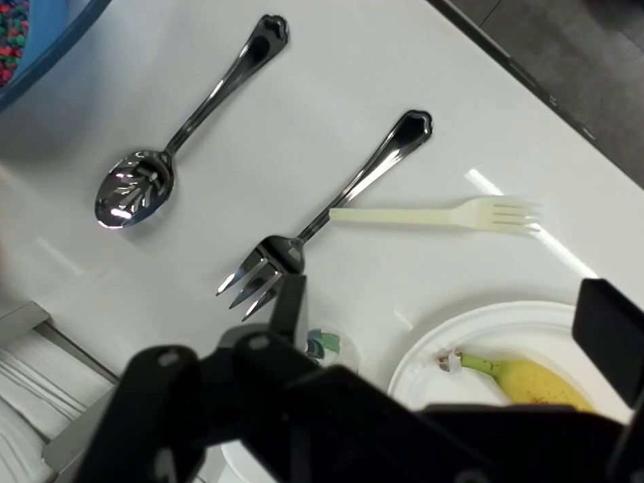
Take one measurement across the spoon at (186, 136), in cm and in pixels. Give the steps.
Real span ≈ 21.2 cm
Opposite edges: (99, 224), (289, 33)
Span in pixels = √((289 − 99)² + (224 − 33)²) = 269 px
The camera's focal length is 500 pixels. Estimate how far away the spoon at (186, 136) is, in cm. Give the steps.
Depth = focal length × real span / span in pixels = 500 × 21.2 / 269 = 39.4 cm
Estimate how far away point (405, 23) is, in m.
0.333
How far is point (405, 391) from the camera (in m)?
0.416
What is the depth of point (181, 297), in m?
0.447
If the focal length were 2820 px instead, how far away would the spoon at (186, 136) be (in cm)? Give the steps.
Depth = focal length × real span / span in pixels = 2820 × 21.2 / 269 = 222.2 cm
